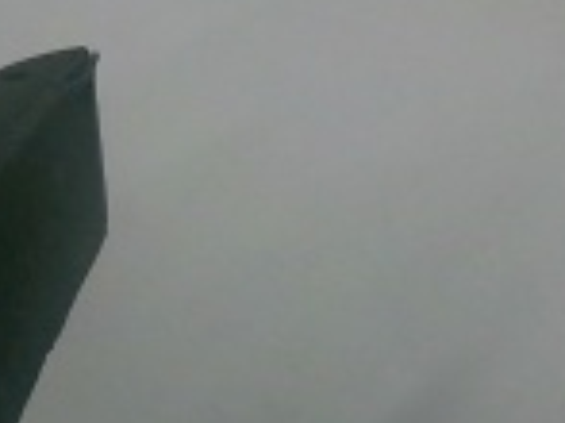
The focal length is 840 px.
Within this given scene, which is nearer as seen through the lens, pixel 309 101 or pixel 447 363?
pixel 447 363

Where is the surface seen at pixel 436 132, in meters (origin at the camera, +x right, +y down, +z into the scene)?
(0.038, -0.019, 0.202)

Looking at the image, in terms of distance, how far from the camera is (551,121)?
20.7 cm

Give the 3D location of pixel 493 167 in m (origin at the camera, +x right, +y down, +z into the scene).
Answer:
(0.051, -0.011, 0.198)

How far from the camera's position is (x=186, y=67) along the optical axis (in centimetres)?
20.9

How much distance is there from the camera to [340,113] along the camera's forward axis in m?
0.204

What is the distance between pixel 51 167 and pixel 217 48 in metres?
0.128

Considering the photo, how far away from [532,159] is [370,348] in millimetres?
65

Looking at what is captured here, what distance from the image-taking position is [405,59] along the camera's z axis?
215 mm

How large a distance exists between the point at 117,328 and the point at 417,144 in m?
0.082

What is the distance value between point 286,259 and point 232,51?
62 millimetres

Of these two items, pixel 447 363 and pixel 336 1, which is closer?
pixel 447 363

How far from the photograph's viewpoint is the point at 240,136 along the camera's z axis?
7.78 inches

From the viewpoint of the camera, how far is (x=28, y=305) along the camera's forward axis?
0.087 metres

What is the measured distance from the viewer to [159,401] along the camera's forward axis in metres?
0.163

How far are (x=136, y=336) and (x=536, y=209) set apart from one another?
93 mm

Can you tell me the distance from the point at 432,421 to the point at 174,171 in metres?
0.078

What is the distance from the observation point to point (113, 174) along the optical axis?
0.190 m

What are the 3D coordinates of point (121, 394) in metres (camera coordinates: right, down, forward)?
(-0.030, 0.034, 0.163)

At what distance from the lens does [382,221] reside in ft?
0.616
